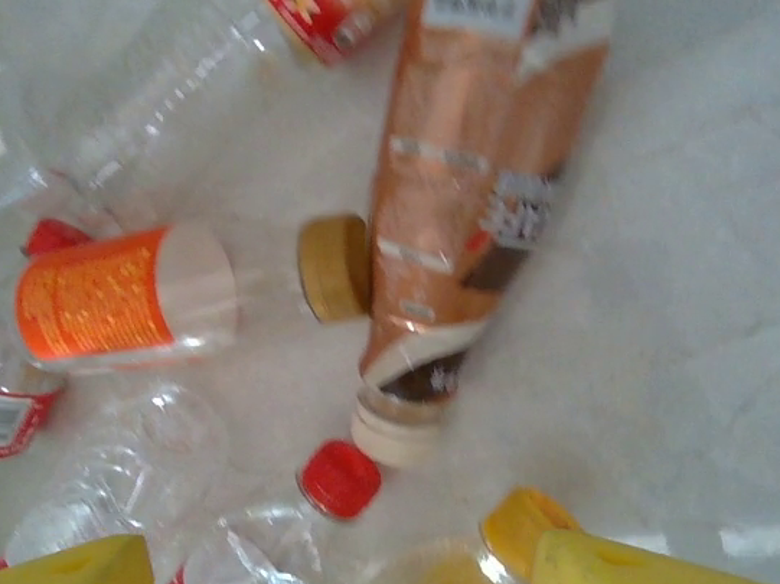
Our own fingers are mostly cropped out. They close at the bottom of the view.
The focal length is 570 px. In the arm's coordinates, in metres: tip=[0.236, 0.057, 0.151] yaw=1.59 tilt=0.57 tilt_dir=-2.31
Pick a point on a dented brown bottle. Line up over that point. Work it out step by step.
Dented brown bottle: pixel (466, 188)
Going straight down, the gripper lands at: (491, 411)
Gap right in the picture ~ 0.002 m
Gap up in the picture ~ 0.075 m
Picture right, in the arm's axes = (cos(yaw), sin(yaw)) = (cos(1.59), sin(1.59)) = (-0.019, 1.000)
Picture up, in the arm's axes = (-sin(yaw), cos(yaw)) = (-1.000, -0.019)
Move = gap right * picture right + gap up * picture up = 0.002 * (-0.019, 1.000) + 0.075 * (-1.000, -0.019) = (-0.075, 0.001) m
New position = tip + move = (0.236, 0.057) + (-0.075, 0.001) = (0.161, 0.058) m
Length of the move = sqrt((-0.075)**2 + 0.001**2) = 0.075 m
Lined up to begin with (within 0.02 m)? 0.075 >= 0.02, so no
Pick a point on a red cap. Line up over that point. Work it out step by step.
Red cap: pixel (340, 478)
Going straight down, the gripper lands at: (491, 411)
Gap right in the picture ~ -0.051 m
Gap up in the picture ~ -0.025 m
Picture right, in the arm's axes = (cos(yaw), sin(yaw)) = (cos(1.59), sin(1.59)) = (-0.019, 1.000)
Picture up, in the arm's axes = (-sin(yaw), cos(yaw)) = (-1.000, -0.019)
Move = gap right * picture right + gap up * picture up = -0.051 * (-0.019, 1.000) + (-0.025) * (-1.000, -0.019) = (0.026, -0.051) m
New position = tip + move = (0.236, 0.057) + (0.026, -0.051) = (0.262, 0.006) m
Length of the move = sqrt(0.026**2 + (-0.051)**2) = 0.057 m
Lined up to begin with (within 0.02 m)? 0.057 >= 0.02, so no
